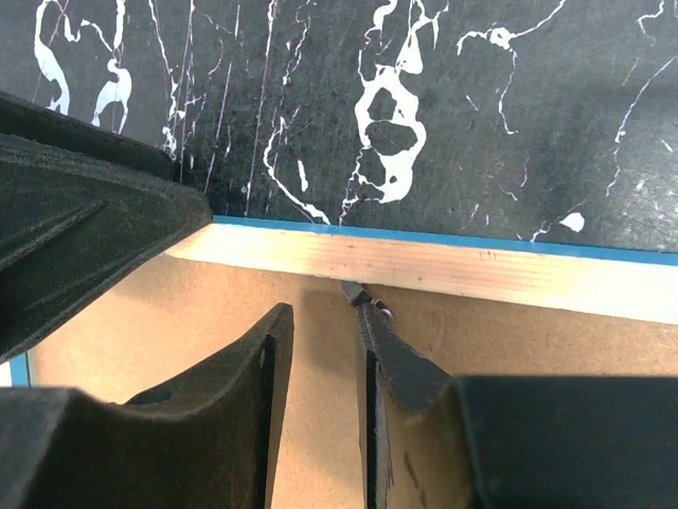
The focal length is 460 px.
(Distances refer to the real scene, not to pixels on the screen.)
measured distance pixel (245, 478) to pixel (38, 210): 9.3 centimetres
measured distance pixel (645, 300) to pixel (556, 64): 6.9 centimetres
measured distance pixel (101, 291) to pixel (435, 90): 12.0 centimetres
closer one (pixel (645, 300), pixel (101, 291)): pixel (645, 300)
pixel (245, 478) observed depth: 8.0 centimetres
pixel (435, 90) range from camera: 14.3 centimetres
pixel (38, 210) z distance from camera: 12.4 centimetres
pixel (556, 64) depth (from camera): 12.8 centimetres
